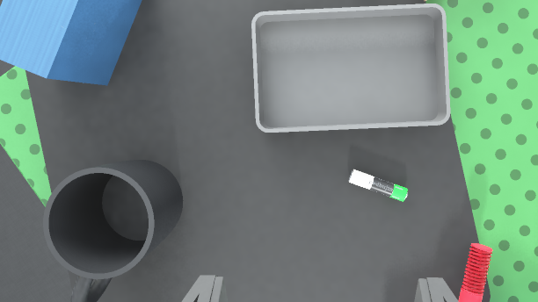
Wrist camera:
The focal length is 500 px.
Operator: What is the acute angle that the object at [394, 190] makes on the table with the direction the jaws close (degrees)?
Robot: 19°
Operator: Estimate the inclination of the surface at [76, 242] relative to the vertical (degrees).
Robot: 1°
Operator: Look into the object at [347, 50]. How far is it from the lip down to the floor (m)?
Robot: 0.027 meters
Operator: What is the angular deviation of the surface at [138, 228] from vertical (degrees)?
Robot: 90°
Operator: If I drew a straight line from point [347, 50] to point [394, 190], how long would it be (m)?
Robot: 0.112 meters
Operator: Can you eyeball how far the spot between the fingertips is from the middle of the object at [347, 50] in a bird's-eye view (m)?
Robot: 0.080 meters
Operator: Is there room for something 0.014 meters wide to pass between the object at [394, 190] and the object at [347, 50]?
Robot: yes
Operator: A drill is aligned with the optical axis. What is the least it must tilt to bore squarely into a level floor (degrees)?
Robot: 8°
